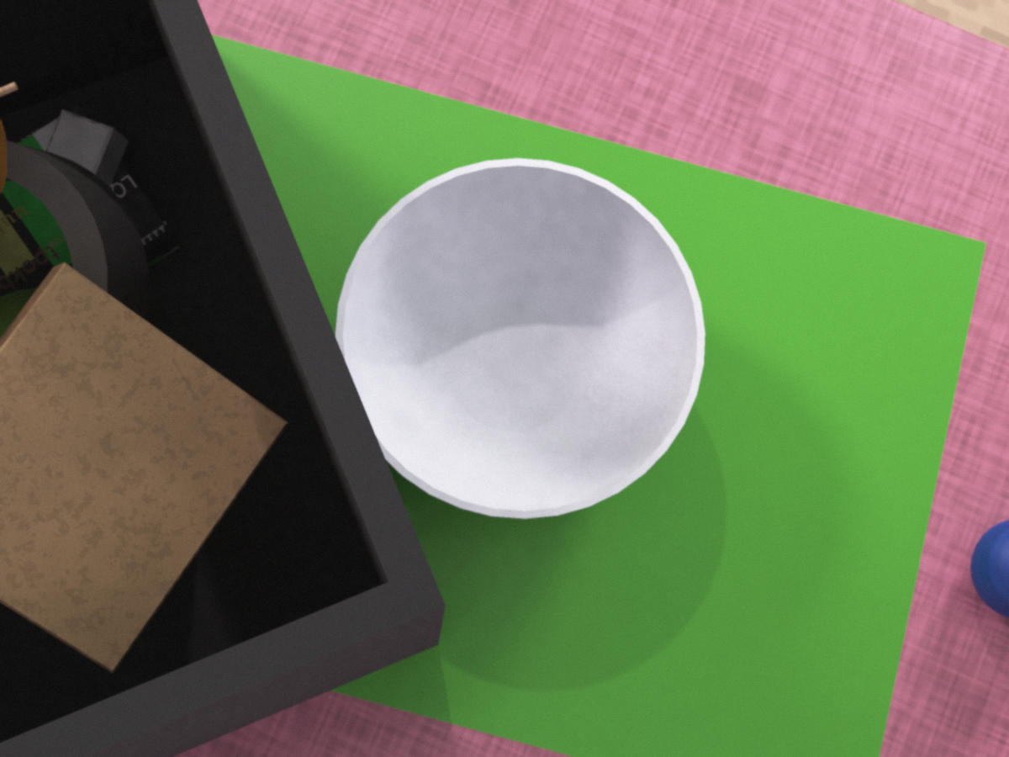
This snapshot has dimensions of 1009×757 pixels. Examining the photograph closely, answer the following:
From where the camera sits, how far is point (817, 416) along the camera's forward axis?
713 mm

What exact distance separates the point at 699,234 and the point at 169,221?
0.234m

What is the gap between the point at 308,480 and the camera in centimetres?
69.3

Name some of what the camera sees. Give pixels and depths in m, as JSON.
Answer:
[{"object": "block", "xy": [88, 145], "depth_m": 0.663}]

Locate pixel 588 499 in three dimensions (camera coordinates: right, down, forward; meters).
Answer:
(0.033, 0.047, 0.638)

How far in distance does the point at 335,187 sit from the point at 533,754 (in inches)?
10.24

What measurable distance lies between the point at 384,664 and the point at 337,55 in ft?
0.904

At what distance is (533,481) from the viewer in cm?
68.2

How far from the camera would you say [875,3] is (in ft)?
2.481

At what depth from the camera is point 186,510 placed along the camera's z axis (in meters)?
0.537

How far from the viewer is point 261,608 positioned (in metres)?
0.681

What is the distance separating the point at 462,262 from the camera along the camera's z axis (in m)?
0.705

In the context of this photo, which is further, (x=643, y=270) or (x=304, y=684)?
(x=643, y=270)

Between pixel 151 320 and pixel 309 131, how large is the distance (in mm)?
110

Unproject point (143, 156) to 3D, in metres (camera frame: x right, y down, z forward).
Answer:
(-0.159, -0.098, 0.720)

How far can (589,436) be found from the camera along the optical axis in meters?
0.695

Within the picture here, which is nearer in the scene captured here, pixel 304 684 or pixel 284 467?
pixel 304 684
